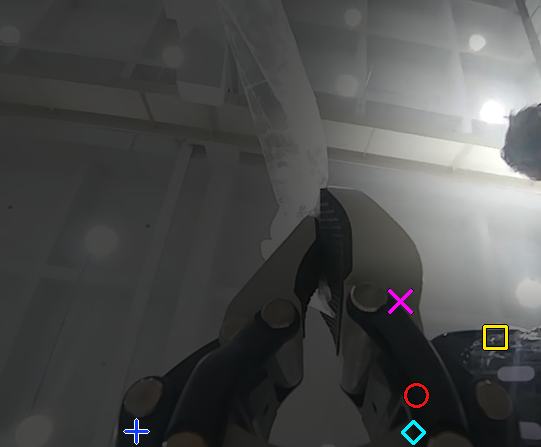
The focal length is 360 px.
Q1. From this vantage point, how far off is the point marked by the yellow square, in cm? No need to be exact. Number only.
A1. 37

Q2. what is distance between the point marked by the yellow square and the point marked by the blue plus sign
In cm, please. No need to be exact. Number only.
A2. 41

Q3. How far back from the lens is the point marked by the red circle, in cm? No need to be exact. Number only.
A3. 6

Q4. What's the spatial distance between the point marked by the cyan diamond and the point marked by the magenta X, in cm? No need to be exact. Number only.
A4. 3

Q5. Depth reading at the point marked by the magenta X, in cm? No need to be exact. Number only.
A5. 8

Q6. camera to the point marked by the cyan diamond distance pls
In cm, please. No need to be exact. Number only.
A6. 6

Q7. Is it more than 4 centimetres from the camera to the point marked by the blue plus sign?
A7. yep

